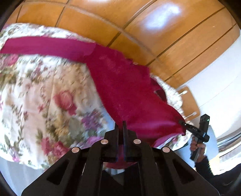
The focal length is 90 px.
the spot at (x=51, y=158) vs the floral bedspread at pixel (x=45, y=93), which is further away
the floral bedspread at pixel (x=45, y=93)
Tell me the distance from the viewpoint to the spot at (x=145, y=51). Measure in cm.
approximately 64.6 cm
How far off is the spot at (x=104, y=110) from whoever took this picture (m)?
approximately 0.251 m
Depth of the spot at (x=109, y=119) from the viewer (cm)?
approximately 24.5 cm
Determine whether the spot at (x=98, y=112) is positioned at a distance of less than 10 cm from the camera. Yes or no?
no
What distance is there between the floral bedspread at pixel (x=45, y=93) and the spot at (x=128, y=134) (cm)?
approximately 19.7 cm
